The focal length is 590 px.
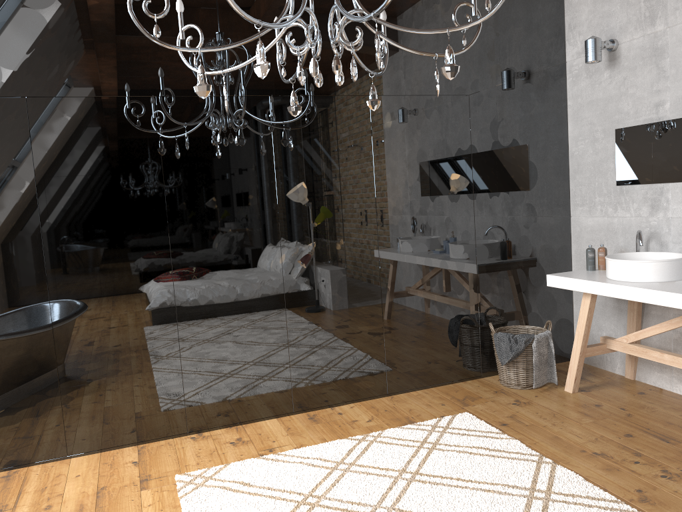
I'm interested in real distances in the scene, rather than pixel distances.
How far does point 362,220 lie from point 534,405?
1.58 meters

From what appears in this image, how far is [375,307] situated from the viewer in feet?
12.9

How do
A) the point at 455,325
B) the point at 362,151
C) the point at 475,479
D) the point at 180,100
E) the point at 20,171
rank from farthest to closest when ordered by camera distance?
the point at 455,325 → the point at 362,151 → the point at 180,100 → the point at 20,171 → the point at 475,479

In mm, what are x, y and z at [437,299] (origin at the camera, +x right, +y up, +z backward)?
(665, -297, -4083)

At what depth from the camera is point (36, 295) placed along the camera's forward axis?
3.22 meters

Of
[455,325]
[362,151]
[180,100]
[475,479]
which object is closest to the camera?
[475,479]

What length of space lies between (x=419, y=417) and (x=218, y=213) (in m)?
1.73

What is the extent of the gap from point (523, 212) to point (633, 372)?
1.31 meters

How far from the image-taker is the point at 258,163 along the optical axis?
359cm

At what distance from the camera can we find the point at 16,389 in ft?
10.5

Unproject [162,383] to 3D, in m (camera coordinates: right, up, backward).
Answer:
(-1.05, -0.75, -3.48)

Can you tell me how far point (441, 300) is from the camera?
4098 millimetres

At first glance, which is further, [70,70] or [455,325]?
[455,325]

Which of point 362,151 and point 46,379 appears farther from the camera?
point 362,151

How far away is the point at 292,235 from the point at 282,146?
550 millimetres

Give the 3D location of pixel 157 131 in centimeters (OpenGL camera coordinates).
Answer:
(-105, 71, -338)

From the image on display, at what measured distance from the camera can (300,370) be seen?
377 cm

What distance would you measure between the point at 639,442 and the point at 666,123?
1892 millimetres

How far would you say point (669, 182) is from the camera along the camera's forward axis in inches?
142

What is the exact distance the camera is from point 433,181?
158 inches

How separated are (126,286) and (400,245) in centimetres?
175

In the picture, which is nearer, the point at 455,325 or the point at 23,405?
the point at 23,405

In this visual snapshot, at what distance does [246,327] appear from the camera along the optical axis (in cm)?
363
